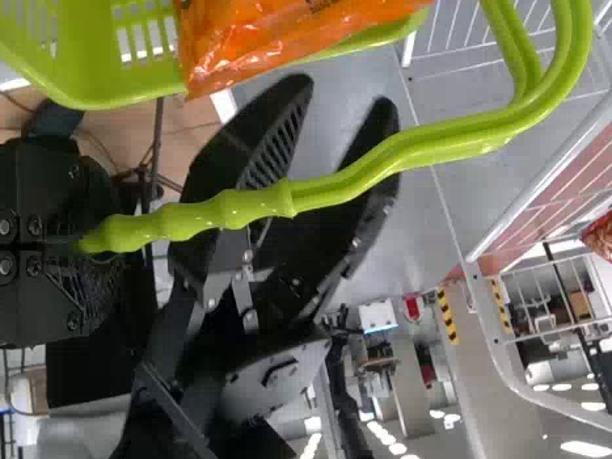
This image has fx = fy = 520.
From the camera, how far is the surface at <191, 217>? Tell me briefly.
6.3 inches.

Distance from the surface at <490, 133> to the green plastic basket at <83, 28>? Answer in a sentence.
It's about 12.0 inches.

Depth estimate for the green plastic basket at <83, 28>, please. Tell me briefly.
Around 14.0 inches.

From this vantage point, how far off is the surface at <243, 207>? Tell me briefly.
Somewhere near 6.3 inches.

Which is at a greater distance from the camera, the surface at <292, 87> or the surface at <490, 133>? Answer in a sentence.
The surface at <292, 87> sits farther back.

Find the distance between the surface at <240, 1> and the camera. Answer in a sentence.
I'd say 10.1 inches.

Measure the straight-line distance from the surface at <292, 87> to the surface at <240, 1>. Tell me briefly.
Approximately 3.1 inches.

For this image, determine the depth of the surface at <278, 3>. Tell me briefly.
Close to 10.1 inches.

